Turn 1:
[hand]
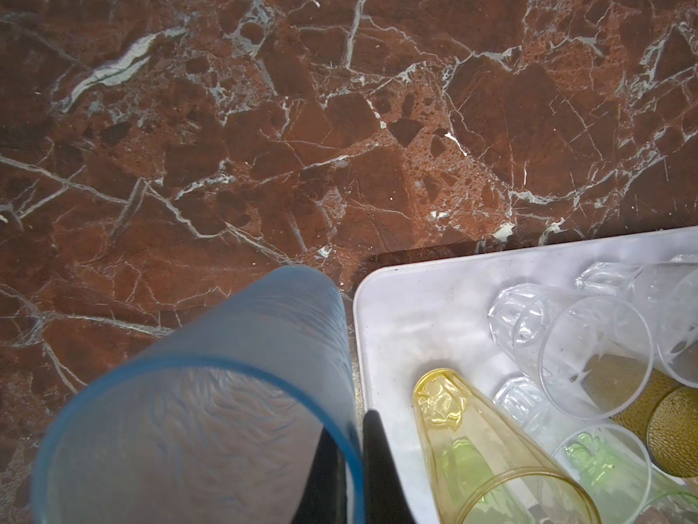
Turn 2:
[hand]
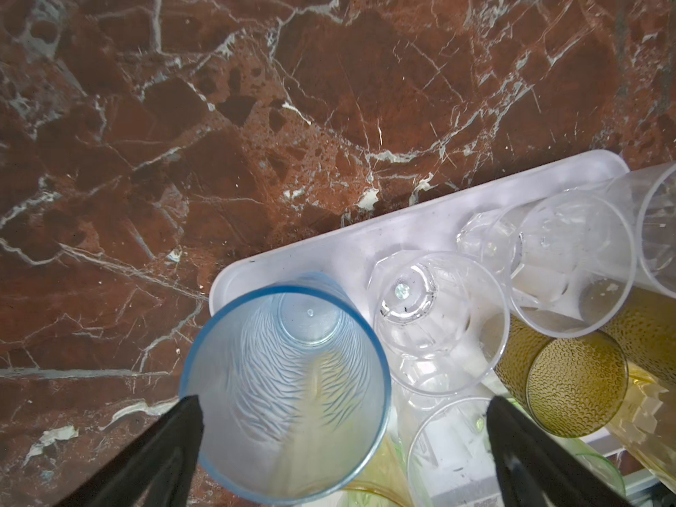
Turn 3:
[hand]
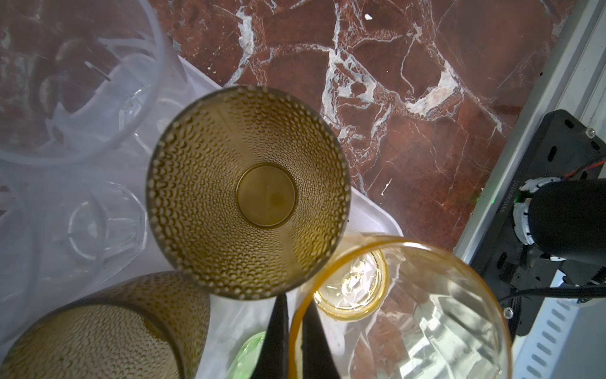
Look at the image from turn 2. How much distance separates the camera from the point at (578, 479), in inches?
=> 2.4 inches
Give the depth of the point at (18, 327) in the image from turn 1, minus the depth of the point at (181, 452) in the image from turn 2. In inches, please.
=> 7.8 inches
